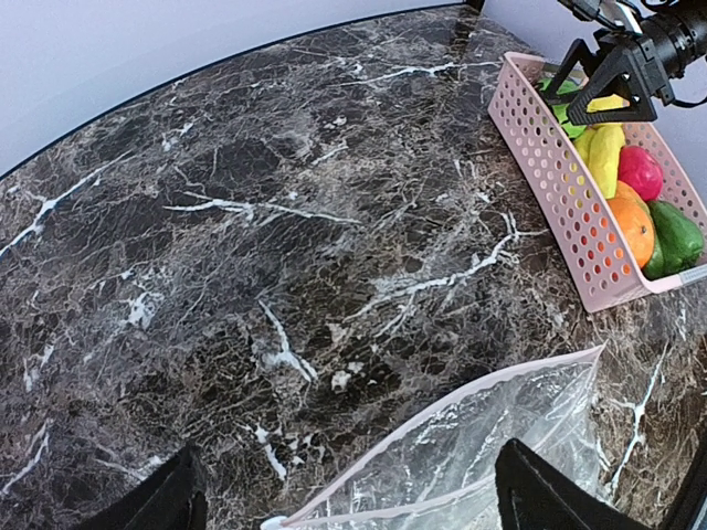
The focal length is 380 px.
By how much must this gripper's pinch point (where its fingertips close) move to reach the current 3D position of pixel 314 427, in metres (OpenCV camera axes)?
(-0.023, 0.055, 0.147)

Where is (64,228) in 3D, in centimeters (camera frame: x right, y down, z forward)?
(-25.3, -3.5, 27.8)

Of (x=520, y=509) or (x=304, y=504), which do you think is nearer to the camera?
(x=520, y=509)

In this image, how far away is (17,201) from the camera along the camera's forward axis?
28.2 cm

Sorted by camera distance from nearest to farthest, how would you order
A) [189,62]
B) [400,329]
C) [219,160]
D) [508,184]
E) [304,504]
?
[304,504] < [400,329] < [219,160] < [508,184] < [189,62]

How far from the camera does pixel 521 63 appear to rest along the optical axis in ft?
1.156

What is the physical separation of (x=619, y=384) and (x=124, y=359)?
422 mm

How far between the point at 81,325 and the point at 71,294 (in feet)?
0.100

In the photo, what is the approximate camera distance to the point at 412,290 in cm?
29.5

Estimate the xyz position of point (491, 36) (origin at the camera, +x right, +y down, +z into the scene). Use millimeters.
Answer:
(248, -388, 526)

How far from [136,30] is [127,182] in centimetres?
18.6

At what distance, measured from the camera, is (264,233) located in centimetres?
30.1

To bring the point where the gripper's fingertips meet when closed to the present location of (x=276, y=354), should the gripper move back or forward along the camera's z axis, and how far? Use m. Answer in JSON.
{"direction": "forward", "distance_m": 0.167}

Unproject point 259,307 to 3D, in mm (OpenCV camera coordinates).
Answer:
(-62, 30, 273)

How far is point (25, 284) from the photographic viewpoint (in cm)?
25.0

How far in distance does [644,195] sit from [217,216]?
452 millimetres

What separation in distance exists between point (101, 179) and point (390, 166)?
0.921 ft

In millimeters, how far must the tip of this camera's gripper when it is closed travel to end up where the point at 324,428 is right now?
159

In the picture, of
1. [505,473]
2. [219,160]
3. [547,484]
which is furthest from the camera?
[219,160]

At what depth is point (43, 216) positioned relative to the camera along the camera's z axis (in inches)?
11.00

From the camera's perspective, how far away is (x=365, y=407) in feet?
0.821

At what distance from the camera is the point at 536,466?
0.238 feet

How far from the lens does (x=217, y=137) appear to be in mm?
342

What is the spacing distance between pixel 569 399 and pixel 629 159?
279 mm

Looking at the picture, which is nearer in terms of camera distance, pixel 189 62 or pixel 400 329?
pixel 400 329

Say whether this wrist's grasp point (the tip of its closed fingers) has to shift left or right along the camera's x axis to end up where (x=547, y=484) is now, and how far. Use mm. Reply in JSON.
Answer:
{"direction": "right", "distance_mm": 42}

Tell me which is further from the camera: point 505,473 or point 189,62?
point 189,62
